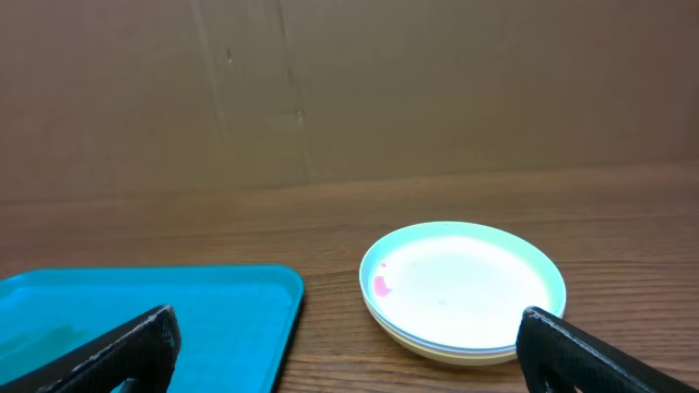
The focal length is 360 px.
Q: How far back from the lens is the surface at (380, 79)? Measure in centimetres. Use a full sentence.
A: The distance between the lens and the surface at (380, 79) is 57.1 centimetres.
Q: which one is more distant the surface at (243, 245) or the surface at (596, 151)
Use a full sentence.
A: In this photo, of the surface at (243, 245) and the surface at (596, 151), the more distant one is the surface at (596, 151).
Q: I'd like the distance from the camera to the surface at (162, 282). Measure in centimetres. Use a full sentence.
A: The surface at (162, 282) has a depth from the camera of 42.4 centimetres.
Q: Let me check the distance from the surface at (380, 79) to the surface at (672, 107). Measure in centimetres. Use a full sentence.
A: The straight-line distance between the surface at (380, 79) and the surface at (672, 107) is 44.7 centimetres.
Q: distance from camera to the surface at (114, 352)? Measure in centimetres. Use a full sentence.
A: The range from the camera to the surface at (114, 352) is 7.0 centimetres.
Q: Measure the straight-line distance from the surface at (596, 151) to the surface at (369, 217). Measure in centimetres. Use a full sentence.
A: The direct distance between the surface at (596, 151) and the surface at (369, 217) works out to 39.6 centimetres.
